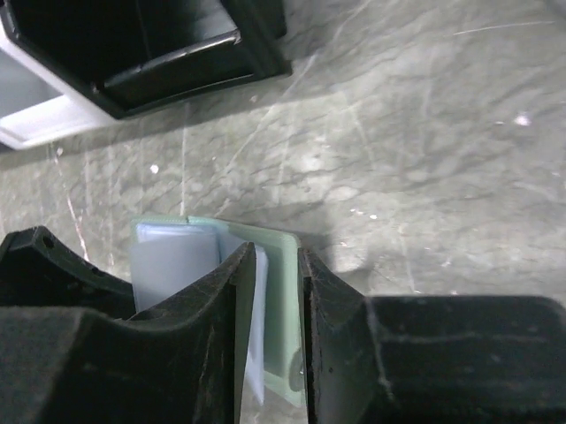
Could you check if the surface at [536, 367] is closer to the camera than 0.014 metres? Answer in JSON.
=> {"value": false}
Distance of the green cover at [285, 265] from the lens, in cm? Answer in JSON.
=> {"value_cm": 20.2}
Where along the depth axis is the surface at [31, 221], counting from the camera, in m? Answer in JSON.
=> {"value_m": 0.347}
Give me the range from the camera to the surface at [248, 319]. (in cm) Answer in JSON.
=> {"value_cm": 13.1}
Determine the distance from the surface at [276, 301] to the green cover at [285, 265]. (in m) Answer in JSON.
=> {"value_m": 0.026}
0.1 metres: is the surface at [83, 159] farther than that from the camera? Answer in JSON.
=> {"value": true}
